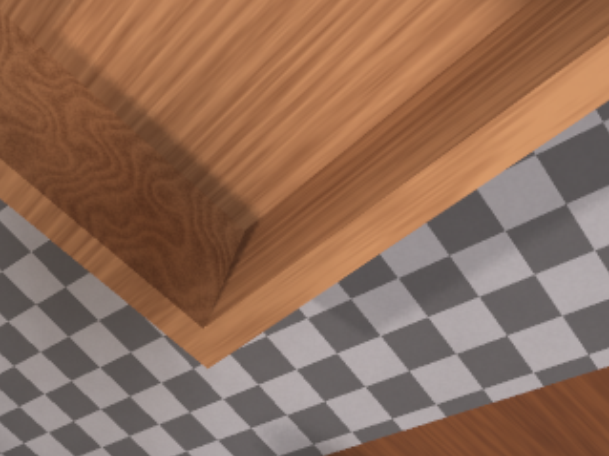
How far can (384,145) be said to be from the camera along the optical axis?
11.8 cm

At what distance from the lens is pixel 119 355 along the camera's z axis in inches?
6.82

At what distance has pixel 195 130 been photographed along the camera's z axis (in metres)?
0.135

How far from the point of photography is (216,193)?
14.1 cm

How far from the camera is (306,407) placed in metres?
0.171

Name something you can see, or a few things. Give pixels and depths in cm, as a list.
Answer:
- tray (270, 37): 12.4 cm

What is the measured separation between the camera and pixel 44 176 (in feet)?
0.377

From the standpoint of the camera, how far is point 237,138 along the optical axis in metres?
0.134
